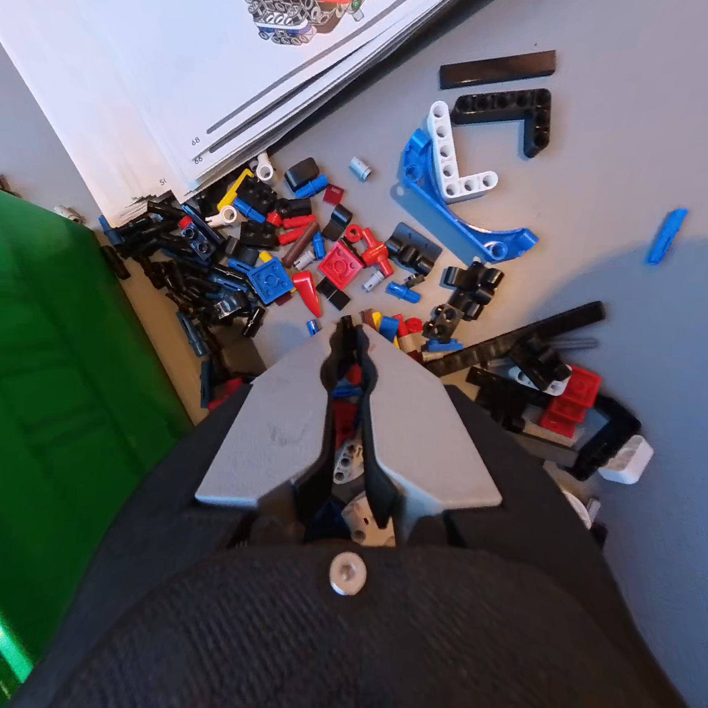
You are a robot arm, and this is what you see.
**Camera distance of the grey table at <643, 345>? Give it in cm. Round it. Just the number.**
15

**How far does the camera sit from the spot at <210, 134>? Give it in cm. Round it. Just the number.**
13

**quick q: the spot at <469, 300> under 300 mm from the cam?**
yes

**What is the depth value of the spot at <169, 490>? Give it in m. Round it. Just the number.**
0.07

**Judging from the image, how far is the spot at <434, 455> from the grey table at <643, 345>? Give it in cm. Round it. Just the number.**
15

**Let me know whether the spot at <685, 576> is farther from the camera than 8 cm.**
yes

